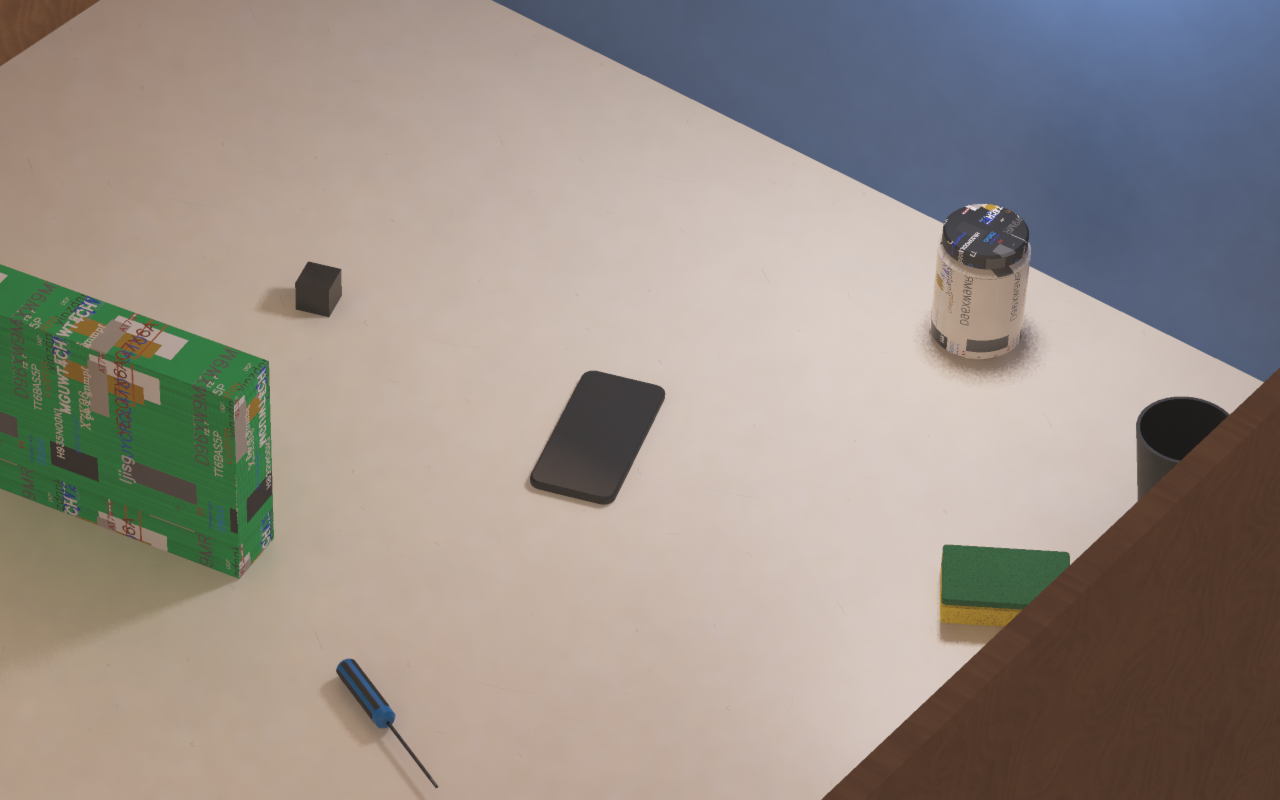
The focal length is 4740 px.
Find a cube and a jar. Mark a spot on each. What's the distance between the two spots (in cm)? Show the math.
Cube: pixel (318, 289), depth ≈ 394.9 cm
Jar: pixel (980, 282), depth ≈ 388.8 cm
Offset in the image plane ≈ 54.7 cm
Depth offset = 394.9 − 388.8 = 6.1 cm
Total distance = √(offset in the image plane² + depth offset²) = √(54.7² + 6.1²) = 55.0 cm
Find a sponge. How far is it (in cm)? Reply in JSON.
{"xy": [993, 582], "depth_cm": 370.7}
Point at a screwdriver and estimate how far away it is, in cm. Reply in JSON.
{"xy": [372, 702], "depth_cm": 359.9}
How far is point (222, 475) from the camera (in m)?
3.657
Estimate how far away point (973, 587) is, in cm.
370.2
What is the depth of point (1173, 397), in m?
3.759
